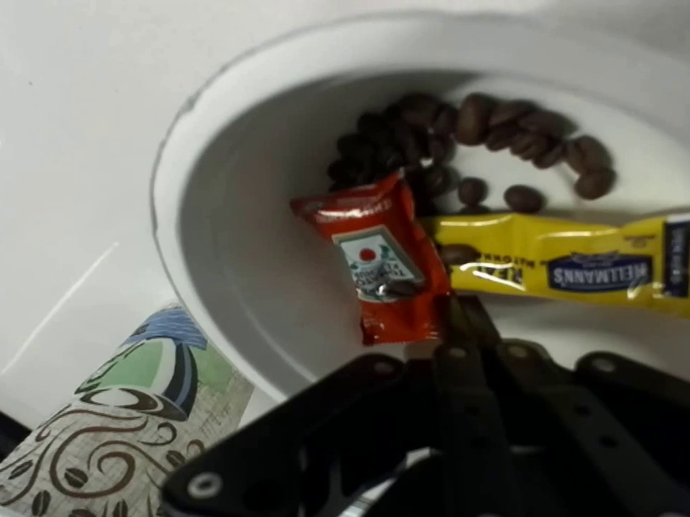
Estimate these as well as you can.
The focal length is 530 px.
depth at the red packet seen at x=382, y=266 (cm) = 16.5
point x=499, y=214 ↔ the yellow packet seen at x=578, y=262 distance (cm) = 2.5
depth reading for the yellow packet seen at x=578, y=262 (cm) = 14.5
